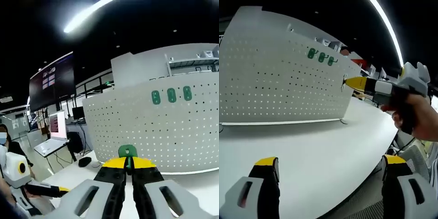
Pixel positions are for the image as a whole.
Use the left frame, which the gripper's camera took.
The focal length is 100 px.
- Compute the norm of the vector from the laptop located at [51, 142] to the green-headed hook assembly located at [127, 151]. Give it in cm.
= 83.9
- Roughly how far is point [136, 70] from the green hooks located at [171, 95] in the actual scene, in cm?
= 273.6
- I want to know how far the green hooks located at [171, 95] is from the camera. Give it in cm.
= 24.4
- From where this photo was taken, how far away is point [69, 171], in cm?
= 44.8
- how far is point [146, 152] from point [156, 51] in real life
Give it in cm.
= 291.4
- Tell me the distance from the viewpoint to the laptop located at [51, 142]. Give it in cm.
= 71.1
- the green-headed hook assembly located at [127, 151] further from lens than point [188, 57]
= No.
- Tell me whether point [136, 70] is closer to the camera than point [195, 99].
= No.
